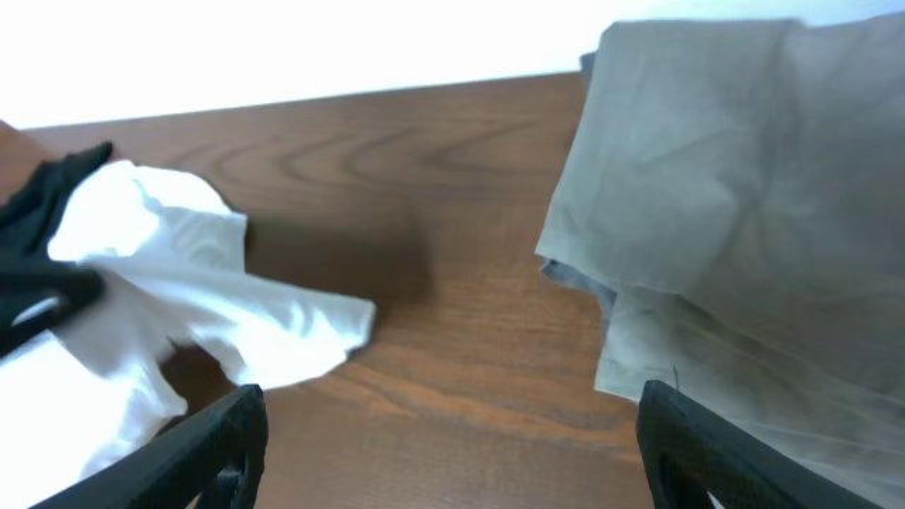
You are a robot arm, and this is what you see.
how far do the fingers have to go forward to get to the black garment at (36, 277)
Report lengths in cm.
9.0
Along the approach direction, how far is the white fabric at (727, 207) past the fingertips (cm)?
16.9
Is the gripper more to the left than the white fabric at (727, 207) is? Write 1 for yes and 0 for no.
1
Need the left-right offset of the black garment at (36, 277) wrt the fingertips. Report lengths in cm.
left: 16.8
